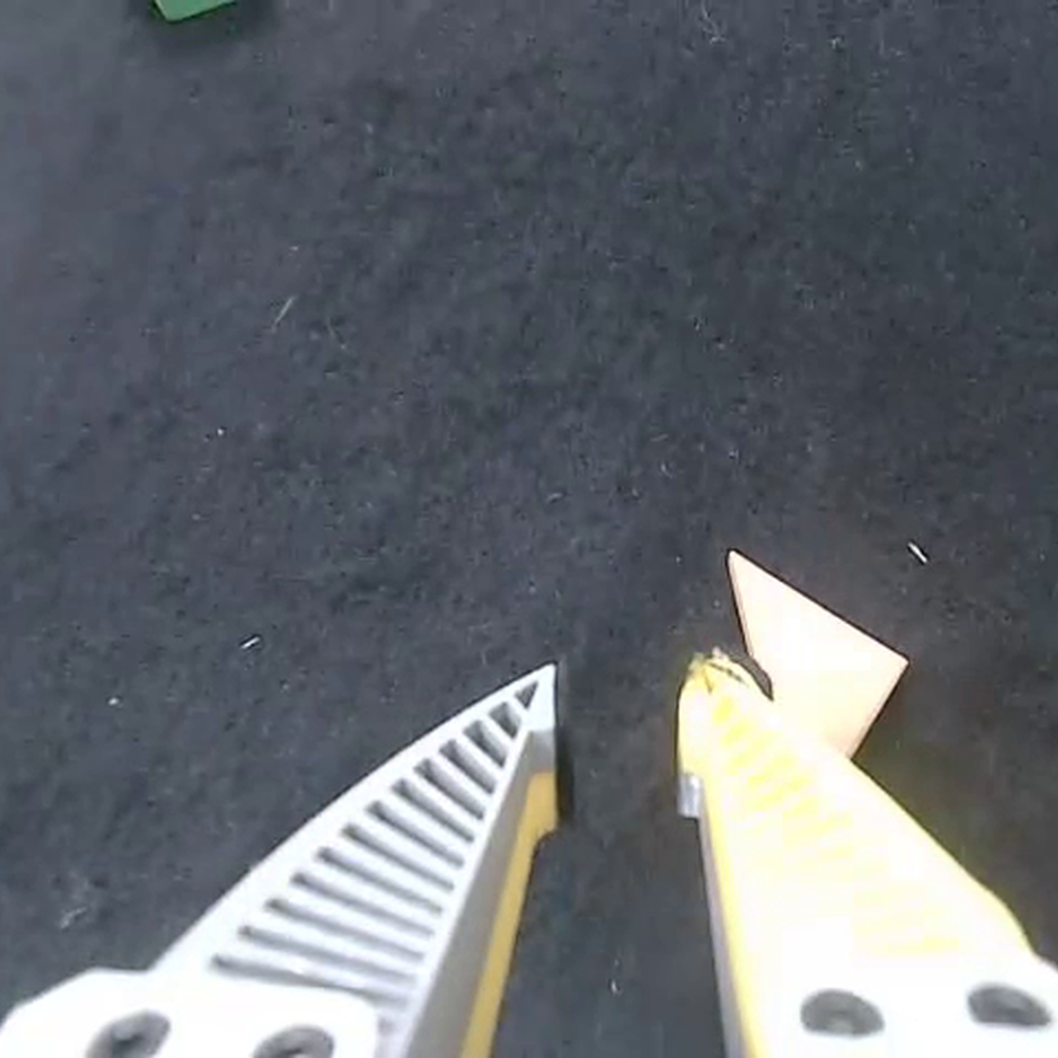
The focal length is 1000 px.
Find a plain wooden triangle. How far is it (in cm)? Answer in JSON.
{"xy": [818, 657], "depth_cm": 16.5}
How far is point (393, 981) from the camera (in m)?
0.078
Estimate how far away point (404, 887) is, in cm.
8.9
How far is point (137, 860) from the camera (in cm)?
16.1
